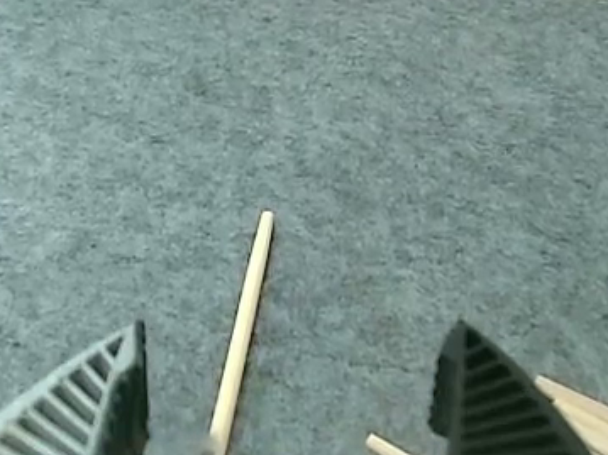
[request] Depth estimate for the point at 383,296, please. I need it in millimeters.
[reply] 264 millimeters.
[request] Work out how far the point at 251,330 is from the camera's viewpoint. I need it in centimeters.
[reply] 24.3 centimeters.
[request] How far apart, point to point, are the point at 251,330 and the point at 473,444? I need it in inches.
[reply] 5.6 inches.
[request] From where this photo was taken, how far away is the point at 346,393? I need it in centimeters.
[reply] 23.6 centimeters.
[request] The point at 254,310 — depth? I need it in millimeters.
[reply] 245 millimeters.
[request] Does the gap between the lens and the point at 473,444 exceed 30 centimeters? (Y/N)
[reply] N.
